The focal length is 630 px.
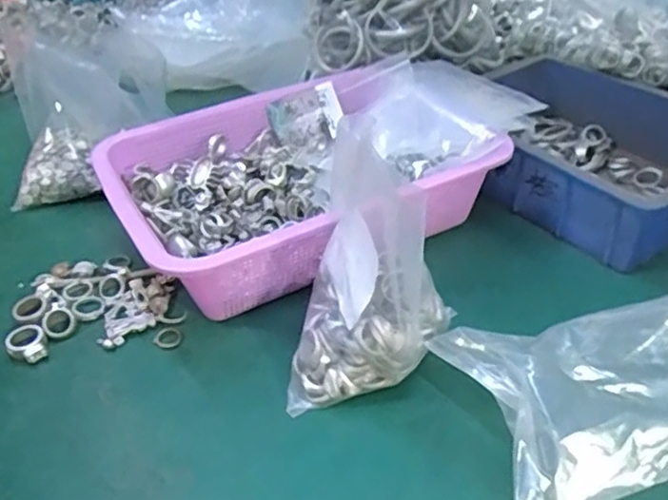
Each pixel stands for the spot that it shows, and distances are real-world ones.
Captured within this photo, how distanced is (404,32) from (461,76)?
0.084m

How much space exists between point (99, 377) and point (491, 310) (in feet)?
0.949

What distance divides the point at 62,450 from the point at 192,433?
78mm

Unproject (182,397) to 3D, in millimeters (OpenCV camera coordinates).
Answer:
(-100, 98, 419)

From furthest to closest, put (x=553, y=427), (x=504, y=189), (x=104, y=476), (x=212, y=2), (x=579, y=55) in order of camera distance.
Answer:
(x=212, y=2), (x=579, y=55), (x=504, y=189), (x=104, y=476), (x=553, y=427)

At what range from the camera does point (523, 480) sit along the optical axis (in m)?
0.320

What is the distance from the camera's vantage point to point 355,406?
407 mm

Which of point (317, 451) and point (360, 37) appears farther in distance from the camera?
point (360, 37)

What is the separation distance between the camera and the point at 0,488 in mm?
370

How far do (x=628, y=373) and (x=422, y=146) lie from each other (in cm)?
28.7

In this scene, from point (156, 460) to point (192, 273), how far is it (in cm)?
11.5

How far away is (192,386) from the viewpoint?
42.7cm

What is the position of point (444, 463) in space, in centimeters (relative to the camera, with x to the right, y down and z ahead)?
(6.5, 12.5, 37.0)

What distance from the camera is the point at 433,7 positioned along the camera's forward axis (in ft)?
2.170

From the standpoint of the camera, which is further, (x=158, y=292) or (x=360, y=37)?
(x=360, y=37)

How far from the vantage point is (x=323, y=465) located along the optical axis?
0.379 m

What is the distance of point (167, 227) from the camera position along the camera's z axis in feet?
1.656

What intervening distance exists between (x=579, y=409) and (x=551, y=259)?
22.2cm

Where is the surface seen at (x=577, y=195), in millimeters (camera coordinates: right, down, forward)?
(193, -43, 503)

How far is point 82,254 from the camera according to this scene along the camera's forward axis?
0.540 metres

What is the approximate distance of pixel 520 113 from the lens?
540 millimetres

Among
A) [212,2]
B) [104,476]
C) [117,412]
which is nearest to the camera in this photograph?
[104,476]

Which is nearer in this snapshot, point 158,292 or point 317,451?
point 317,451
